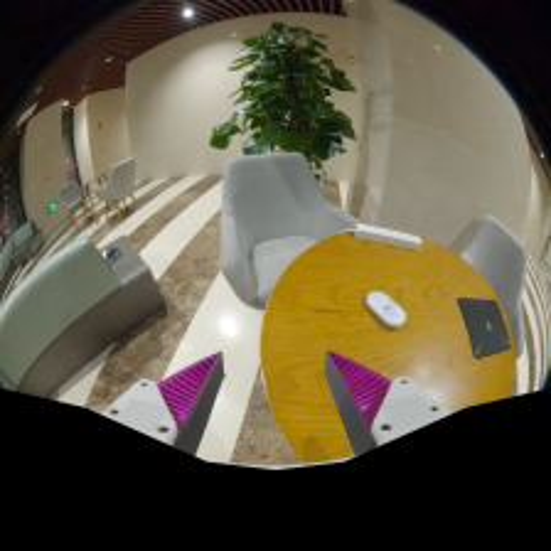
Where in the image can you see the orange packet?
can't see any orange packet
Point (257, 318) from the large green potted plant near (289, 94), distance in cm?
148.1
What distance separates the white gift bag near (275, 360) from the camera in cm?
white gift bag not found
Where in the image can you see the round wooden table?
(345, 308)
How long would a straight line from point (303, 212) to the small white mouse near (387, 308) be in cm?
87.0
which is deeper the grey armchair near (279, 212) or point (244, 323)
point (244, 323)
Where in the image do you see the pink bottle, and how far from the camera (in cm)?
no pink bottle visible
